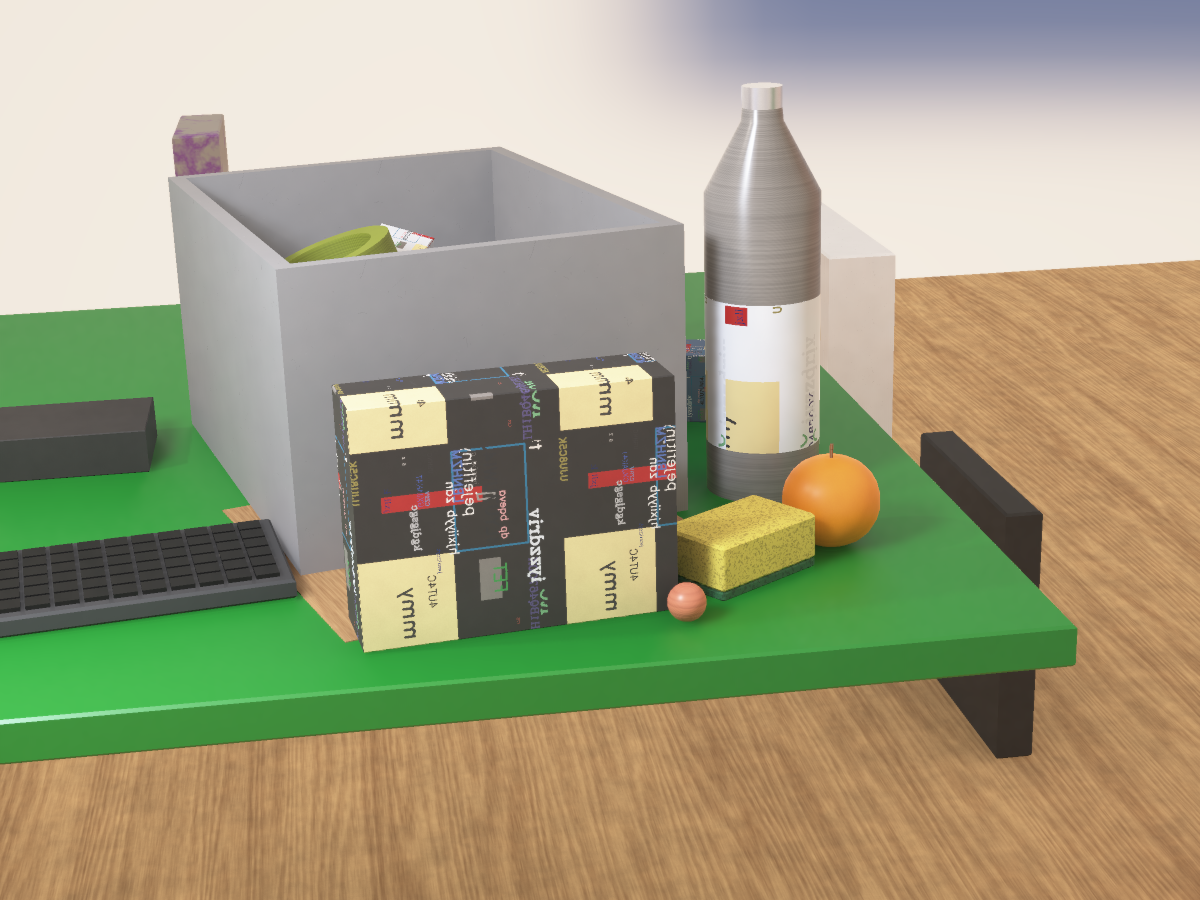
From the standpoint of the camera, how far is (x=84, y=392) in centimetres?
181.2

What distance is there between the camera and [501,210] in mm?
1724

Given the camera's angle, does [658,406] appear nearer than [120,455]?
Yes

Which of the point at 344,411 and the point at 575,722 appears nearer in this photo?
the point at 344,411

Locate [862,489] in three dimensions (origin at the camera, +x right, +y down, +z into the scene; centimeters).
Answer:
(18.4, 2.8, 134.9)

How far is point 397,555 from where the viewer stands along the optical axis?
47.59 inches

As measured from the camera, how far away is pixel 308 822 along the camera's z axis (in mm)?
2936

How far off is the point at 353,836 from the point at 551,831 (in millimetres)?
298

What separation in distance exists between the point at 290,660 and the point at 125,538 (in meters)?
0.233

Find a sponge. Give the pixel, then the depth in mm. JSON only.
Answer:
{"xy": [744, 546], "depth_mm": 1289}

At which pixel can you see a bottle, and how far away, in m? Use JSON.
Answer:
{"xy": [761, 305], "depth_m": 1.421}

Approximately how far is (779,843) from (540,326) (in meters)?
1.643

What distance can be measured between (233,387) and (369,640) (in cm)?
34.8

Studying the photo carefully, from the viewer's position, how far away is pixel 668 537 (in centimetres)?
125.8

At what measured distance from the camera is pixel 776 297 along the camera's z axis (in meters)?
1.419

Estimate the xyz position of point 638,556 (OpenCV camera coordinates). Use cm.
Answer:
(2.5, 7.0, 125.6)

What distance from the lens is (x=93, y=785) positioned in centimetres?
307.0

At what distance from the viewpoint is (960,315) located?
575.4 cm
